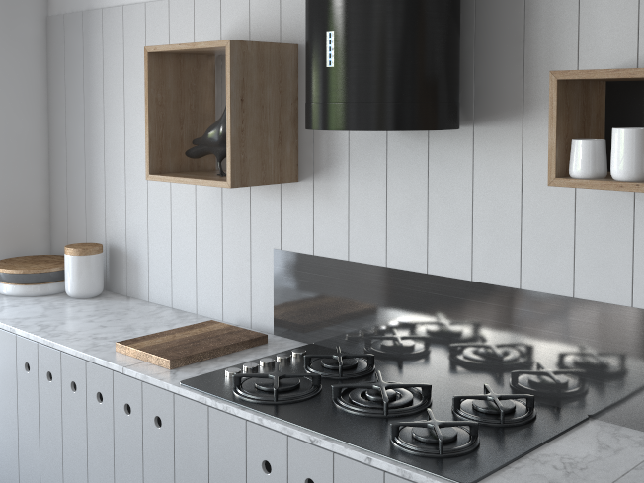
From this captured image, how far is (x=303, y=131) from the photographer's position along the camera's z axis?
2838mm

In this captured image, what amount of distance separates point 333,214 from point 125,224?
3.83ft

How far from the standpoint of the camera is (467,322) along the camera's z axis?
2.48m

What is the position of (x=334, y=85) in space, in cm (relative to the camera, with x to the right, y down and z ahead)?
(3, -39, 217)

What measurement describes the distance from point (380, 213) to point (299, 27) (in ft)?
2.23

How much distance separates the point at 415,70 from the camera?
213cm

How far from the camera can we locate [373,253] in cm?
269

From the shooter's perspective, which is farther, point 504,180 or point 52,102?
point 52,102

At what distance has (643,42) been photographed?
2.04 meters

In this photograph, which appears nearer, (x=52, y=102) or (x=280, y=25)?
(x=280, y=25)

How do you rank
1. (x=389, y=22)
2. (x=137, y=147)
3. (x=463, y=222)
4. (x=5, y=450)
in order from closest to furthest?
(x=389, y=22)
(x=463, y=222)
(x=5, y=450)
(x=137, y=147)

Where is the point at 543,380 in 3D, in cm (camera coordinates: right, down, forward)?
(58, 36, 234)

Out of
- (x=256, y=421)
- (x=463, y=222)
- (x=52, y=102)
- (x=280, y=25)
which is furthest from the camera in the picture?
(x=52, y=102)

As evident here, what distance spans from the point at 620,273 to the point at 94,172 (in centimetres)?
235

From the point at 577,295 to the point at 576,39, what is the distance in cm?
65

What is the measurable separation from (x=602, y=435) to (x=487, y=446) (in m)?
0.30

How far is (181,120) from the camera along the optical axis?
302 centimetres

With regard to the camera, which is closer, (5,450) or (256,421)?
(256,421)

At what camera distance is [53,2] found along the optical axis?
12.6 ft

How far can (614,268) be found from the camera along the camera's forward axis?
2162 millimetres

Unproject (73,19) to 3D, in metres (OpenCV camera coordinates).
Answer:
(-1.08, -0.96, 3.71)

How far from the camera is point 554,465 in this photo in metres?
1.97

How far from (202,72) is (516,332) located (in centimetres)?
144
